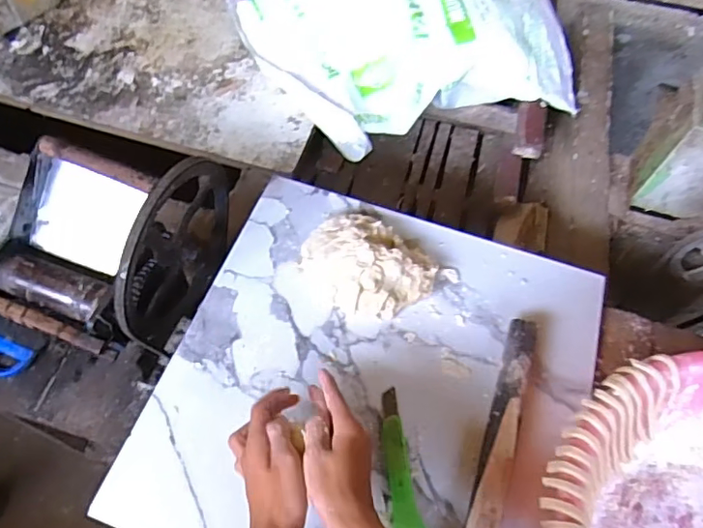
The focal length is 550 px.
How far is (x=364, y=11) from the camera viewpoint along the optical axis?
1.119 meters

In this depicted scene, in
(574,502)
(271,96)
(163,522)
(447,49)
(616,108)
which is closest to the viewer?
(574,502)

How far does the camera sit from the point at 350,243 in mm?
700

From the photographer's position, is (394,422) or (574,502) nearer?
(574,502)

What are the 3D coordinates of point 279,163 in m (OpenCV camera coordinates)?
(-0.147, -0.205, 1.115)

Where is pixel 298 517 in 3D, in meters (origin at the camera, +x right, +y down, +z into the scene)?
(-0.046, 0.220, 0.479)

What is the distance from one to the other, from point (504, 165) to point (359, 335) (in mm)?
759

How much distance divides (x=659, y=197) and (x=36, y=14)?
1413 mm

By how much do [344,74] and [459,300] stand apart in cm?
62.4

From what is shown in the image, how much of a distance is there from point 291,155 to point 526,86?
513 millimetres

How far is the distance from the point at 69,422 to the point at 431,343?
23.11 inches

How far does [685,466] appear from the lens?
25.95 inches

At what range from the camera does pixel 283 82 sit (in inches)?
47.27

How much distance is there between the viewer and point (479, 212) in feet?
4.190

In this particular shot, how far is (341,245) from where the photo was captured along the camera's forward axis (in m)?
0.707

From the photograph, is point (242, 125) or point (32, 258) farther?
point (242, 125)

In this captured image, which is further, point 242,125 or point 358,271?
point 242,125

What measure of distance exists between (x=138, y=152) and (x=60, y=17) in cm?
46.1

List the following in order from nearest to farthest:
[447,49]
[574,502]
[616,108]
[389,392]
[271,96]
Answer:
[574,502] → [389,392] → [447,49] → [271,96] → [616,108]

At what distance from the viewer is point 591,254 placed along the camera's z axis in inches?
42.22

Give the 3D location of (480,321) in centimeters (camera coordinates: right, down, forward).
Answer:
(16.7, 7.5, 72.1)

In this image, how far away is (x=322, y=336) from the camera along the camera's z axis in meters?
0.699

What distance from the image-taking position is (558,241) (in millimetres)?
1172
